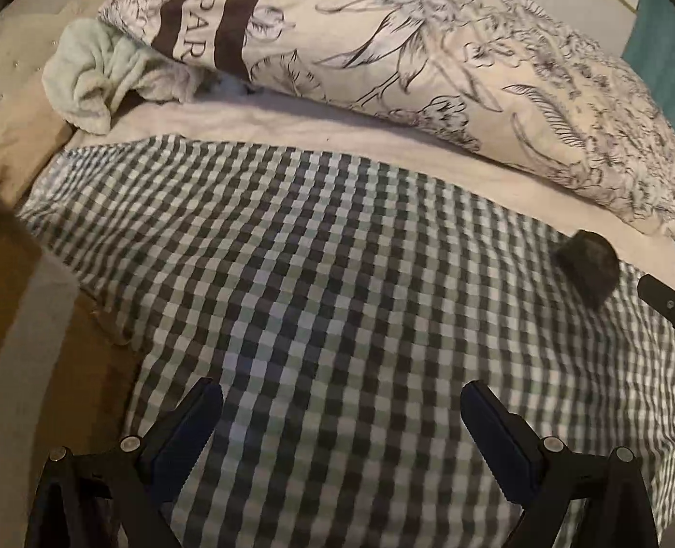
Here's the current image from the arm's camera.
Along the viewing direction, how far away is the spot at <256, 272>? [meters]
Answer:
0.194 m.
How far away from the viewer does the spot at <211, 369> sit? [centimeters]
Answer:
15.8 cm.
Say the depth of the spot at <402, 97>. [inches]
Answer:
9.7 in.
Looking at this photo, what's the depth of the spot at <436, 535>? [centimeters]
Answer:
10.9 cm.
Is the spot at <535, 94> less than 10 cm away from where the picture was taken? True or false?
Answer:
False.
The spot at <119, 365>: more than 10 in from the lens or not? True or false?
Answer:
False.
